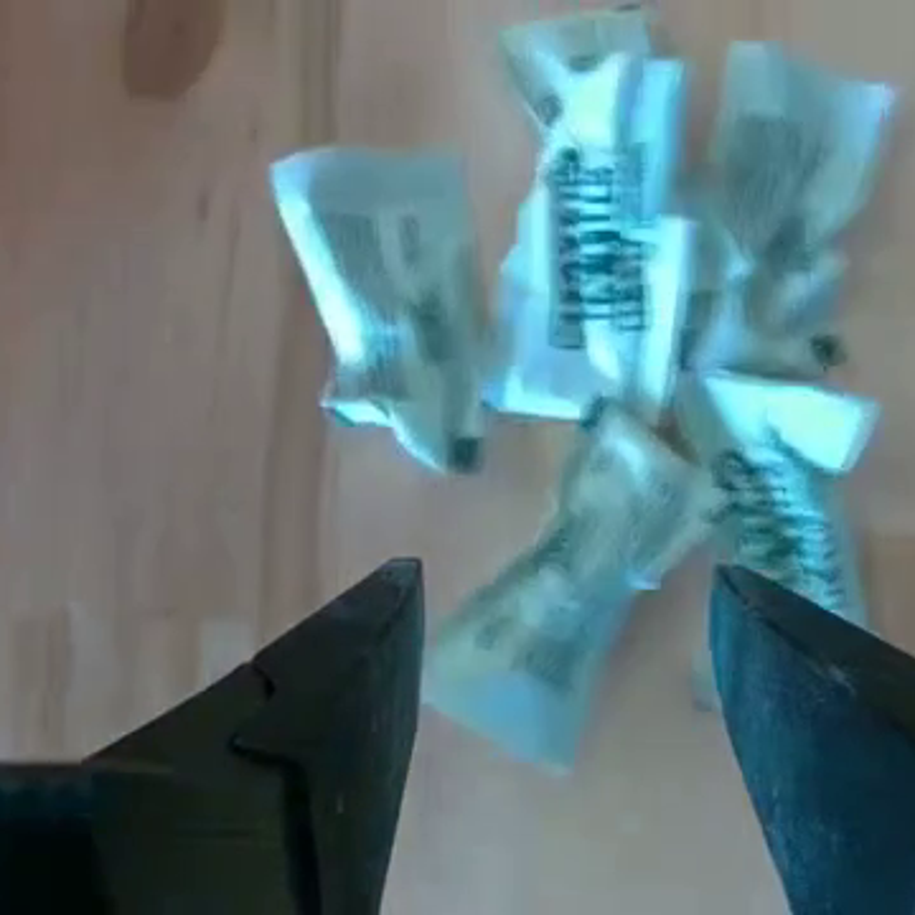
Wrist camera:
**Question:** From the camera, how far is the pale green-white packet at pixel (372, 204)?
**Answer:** 14 cm

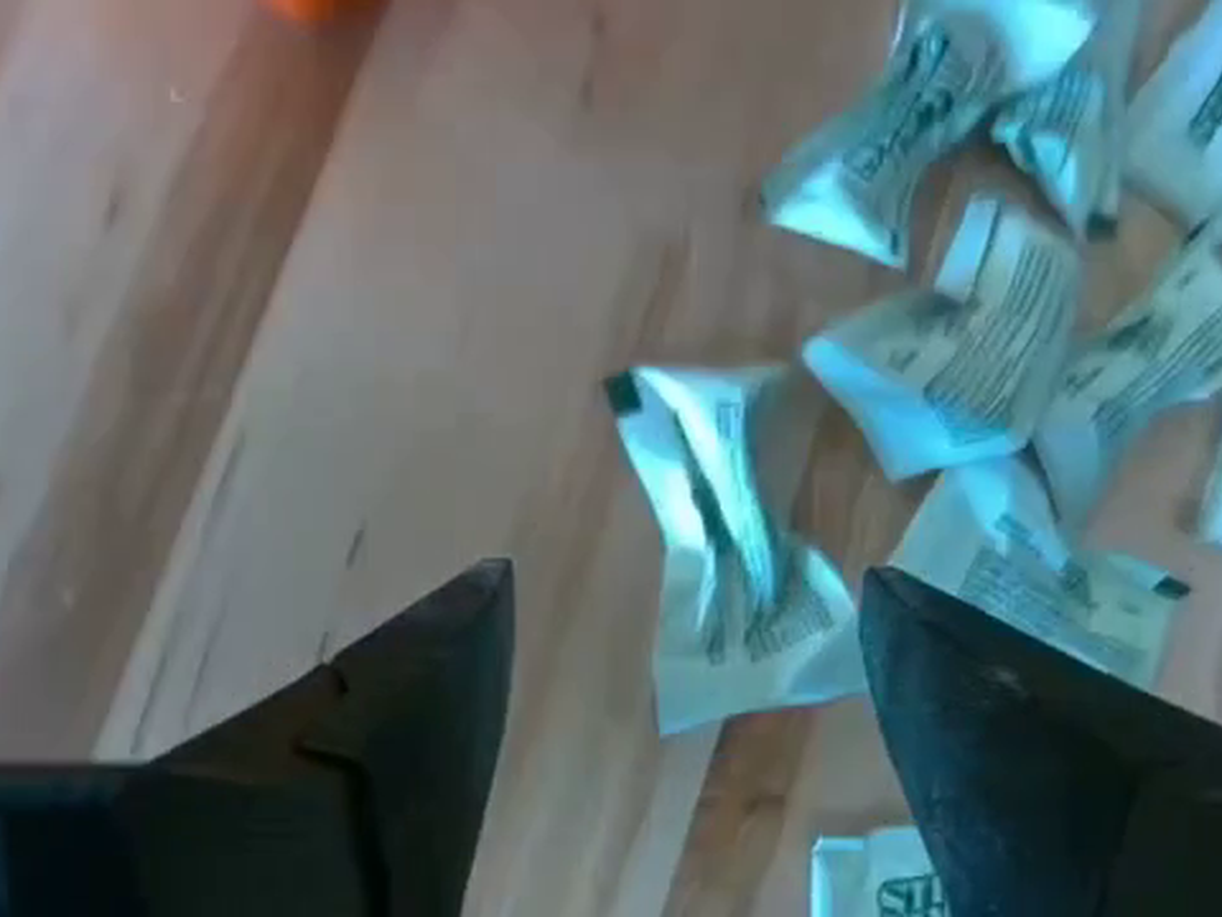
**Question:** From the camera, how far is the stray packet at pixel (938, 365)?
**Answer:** 13 cm

